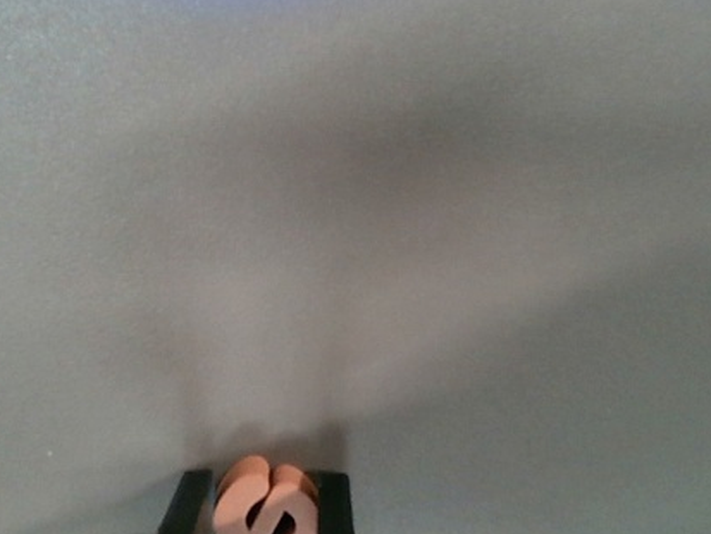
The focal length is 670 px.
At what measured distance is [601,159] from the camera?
0.461ft

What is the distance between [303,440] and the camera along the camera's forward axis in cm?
15.5

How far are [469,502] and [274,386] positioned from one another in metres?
0.057

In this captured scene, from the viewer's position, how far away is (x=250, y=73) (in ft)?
0.423

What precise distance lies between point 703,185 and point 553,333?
0.143 ft

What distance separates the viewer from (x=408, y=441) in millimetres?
157

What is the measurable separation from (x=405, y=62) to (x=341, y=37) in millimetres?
13

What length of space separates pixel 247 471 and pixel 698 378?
0.106 meters

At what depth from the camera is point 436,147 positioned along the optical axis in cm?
13.7

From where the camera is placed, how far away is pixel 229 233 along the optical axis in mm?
138

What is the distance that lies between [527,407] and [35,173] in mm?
120

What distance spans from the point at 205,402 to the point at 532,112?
9.4 cm

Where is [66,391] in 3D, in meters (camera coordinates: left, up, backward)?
(0.065, -0.028, -0.146)

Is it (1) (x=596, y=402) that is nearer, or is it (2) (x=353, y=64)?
(2) (x=353, y=64)

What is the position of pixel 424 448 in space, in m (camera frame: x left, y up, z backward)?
(-0.016, -0.043, -0.158)

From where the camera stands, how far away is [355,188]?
13.8 centimetres

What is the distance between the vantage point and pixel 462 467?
0.527ft

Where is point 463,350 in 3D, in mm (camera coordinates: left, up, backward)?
(-24, -19, -151)

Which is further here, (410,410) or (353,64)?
(410,410)

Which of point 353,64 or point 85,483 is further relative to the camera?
point 85,483

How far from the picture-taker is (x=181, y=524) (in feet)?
0.431
